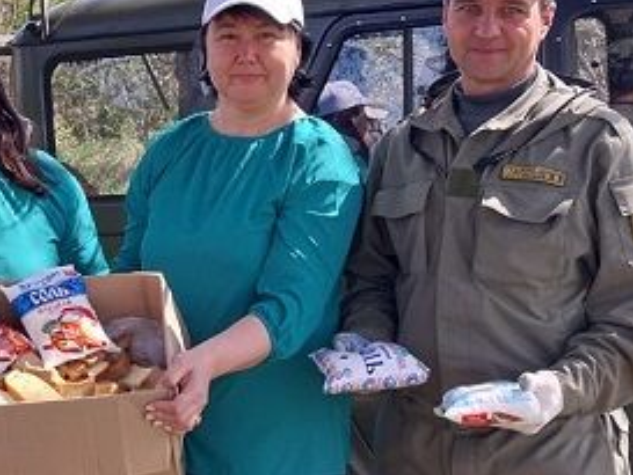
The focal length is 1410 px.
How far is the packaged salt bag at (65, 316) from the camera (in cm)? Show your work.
Edges: (40, 273), (77, 360)
Real size ≈ 18.2 cm
Apparent size = sqrt((77 - 40)^2 + (360 - 273)^2) = 95 px
Depth = focal length * real size / apparent size = 1410 * 18.2 / 95 = 270.1 cm
